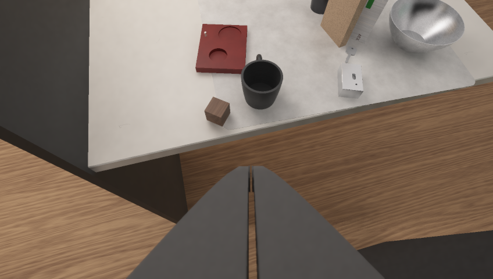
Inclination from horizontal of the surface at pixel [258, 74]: 83 deg
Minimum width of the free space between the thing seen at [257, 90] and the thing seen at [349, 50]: 17.7 centimetres
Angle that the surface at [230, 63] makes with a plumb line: 90 deg
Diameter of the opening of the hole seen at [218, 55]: 3.9 centimetres
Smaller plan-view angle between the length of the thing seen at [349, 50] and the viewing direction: 27 deg
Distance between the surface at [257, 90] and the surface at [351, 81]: 18.8 centimetres
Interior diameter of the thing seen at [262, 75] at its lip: 6.9 centimetres
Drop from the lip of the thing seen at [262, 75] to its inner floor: 5.7 centimetres
